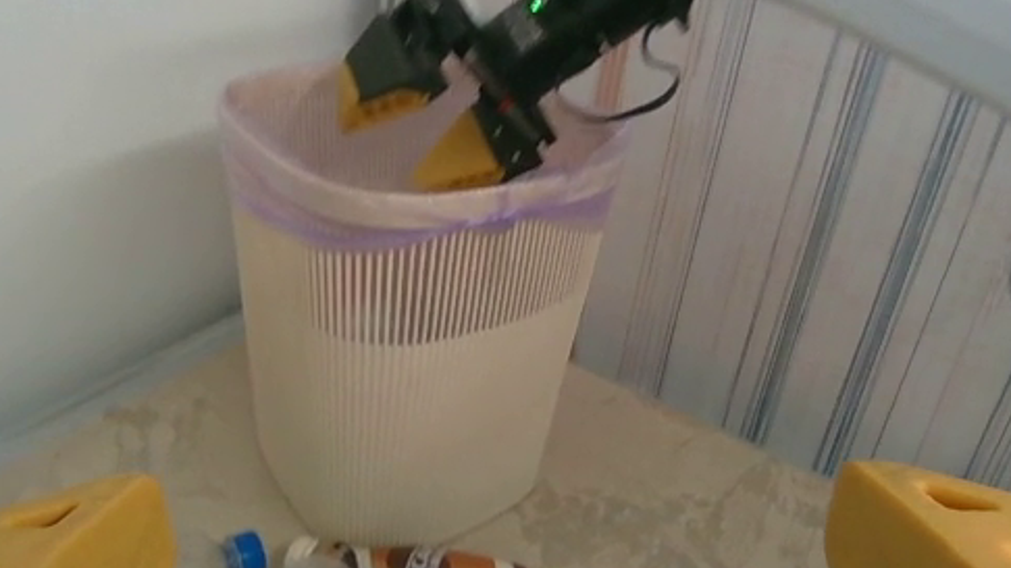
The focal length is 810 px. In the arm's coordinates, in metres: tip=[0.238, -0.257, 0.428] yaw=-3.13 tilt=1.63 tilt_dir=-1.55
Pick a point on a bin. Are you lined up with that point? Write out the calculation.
Bin: at (412, 317)
Where the gripper would land, going straight down: below the picture
Gap right in the picture ≈ -0.028 m
Gap up in the picture ≈ 0.346 m
Picture right, in the arm's axes = (cos(yaw), sin(yaw)) = (cos(-3.13), sin(-3.13)) = (-1.000, -0.012)
Picture up, in the arm's axes = (-sin(yaw), cos(yaw)) = (0.012, -1.000)
Move = gap right · picture right + gap up · picture up = -0.028 · (-1.000, -0.012) + 0.346 · (0.012, -1.000) = (0.032, -0.346) m
Target = tip + move = (0.238, -0.257) + (0.032, -0.346) = (0.270, -0.603) m
Length of the move = √(0.032² + (-0.346)²) = 0.347 m
Lined up (within 0.02 m)? 0.347 ≥ 0.02, so no
